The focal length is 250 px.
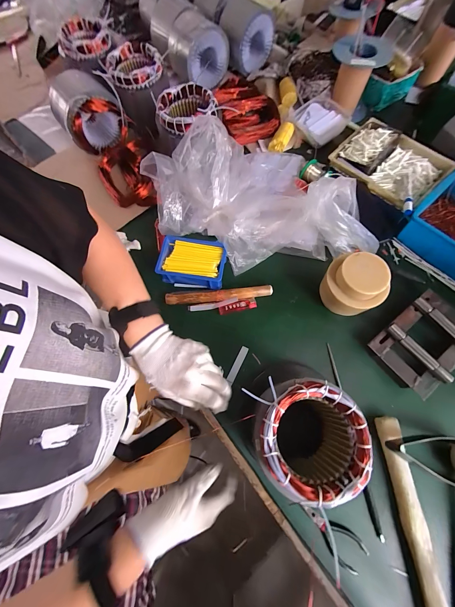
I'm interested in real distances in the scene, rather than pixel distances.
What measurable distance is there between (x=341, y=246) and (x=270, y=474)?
0.500 meters

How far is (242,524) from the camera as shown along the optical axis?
1.110 metres

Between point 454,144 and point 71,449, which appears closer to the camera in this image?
point 71,449

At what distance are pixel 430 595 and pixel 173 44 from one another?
1320 millimetres

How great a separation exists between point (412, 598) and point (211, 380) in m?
0.496

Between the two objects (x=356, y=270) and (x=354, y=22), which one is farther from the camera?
(x=354, y=22)

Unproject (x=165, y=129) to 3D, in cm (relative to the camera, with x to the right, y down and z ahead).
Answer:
(-14.6, -41.0, 58.9)

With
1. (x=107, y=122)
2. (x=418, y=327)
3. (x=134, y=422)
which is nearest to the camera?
(x=134, y=422)

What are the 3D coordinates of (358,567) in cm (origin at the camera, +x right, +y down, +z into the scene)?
(21.2, 42.8, 40.6)

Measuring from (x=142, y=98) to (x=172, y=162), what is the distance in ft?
0.915

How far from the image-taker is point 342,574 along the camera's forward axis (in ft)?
1.330

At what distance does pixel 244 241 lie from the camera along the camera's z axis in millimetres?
579

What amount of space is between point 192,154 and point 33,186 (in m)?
0.410

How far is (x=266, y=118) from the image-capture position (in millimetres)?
780

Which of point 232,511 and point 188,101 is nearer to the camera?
point 188,101

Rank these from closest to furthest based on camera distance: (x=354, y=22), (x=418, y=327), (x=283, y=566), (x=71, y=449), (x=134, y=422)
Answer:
(x=71, y=449) < (x=134, y=422) < (x=418, y=327) < (x=354, y=22) < (x=283, y=566)

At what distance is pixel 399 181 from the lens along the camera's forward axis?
62.5 centimetres

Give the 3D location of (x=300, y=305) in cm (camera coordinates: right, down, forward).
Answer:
(16.9, 0.4, 57.8)

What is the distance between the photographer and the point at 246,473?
0.464m

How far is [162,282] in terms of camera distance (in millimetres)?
587

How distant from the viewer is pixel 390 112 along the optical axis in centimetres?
84.6

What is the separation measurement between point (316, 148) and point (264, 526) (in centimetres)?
147.6

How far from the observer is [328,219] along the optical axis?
520 mm
